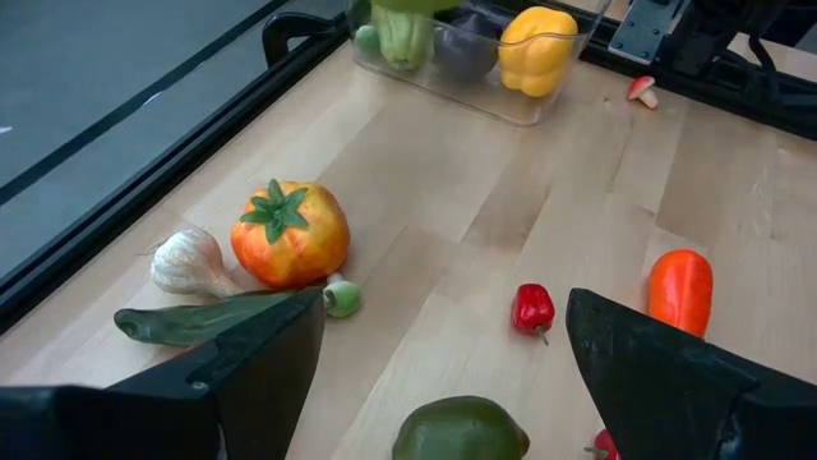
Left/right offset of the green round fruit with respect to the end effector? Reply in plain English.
Roughly 0.017m right.

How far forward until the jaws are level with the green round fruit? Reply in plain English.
Roughly 0.078m.

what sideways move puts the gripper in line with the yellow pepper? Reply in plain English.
0.109m right, roughly.

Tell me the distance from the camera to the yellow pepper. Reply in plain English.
0.399m.

